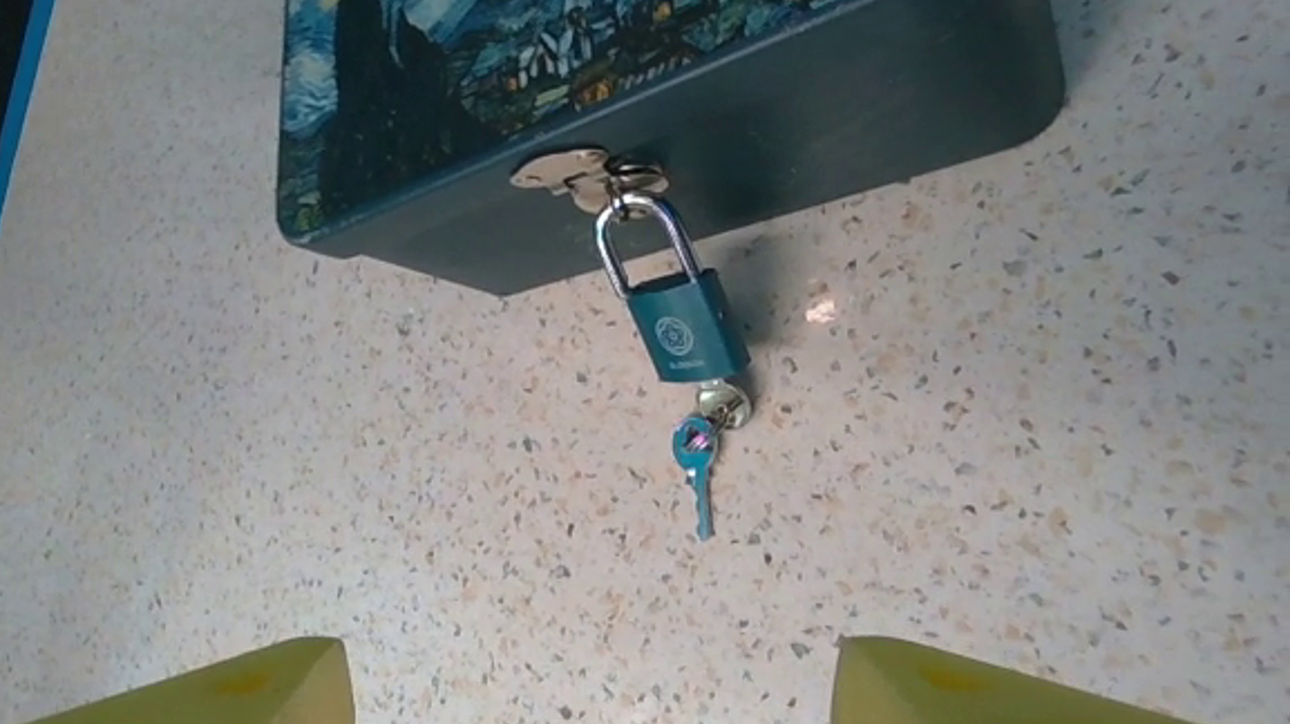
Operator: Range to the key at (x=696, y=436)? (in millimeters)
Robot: 218 mm, roughly.
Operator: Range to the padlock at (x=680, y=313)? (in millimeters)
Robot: 201 mm, roughly.
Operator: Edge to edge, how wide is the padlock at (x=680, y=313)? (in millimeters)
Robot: Close to 21 mm.
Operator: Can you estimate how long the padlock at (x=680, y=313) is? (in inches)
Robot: 1.9 in or so.
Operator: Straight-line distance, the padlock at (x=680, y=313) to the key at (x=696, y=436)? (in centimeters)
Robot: About 3.5 cm, straight-line.
